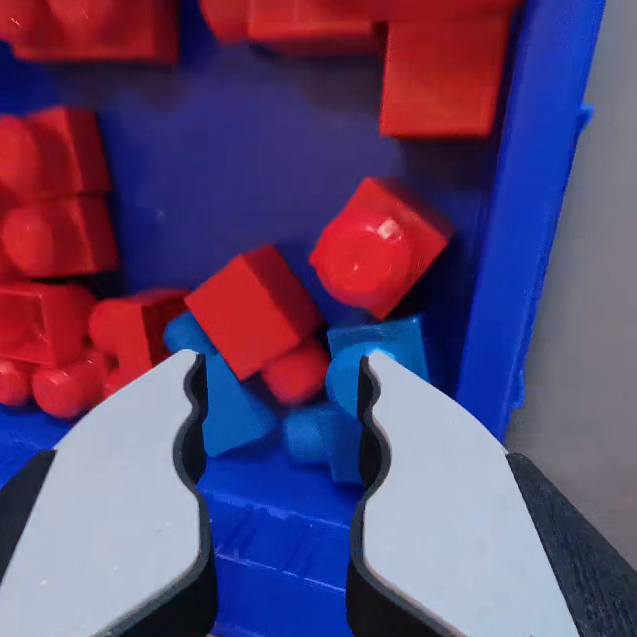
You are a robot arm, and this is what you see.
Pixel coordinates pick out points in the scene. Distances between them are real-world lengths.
Question: So how far is point 563,569 from point 293,87?
Answer: Point 563,569 and point 293,87 sit about 17.9 cm from each other.

Question: is point 17,98 behind point 16,155 depth-wise
Answer: Yes

Question: Which of point 117,272 or point 563,569 is the shorter distance from the camera?
Answer: Of point 117,272 and point 563,569, the shallower in depth is point 563,569.

Question: How long would a straight line from point 364,172 to point 117,272 be?
Answer: Point 364,172 and point 117,272 sit about 12.2 cm from each other.

